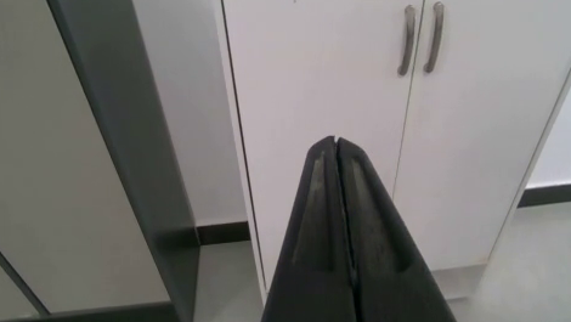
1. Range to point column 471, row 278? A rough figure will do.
0.81 metres
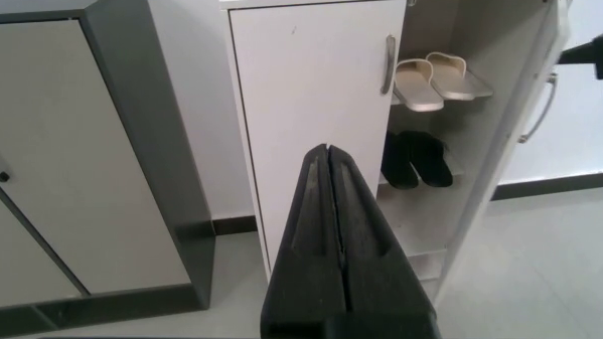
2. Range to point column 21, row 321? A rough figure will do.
0.76 metres
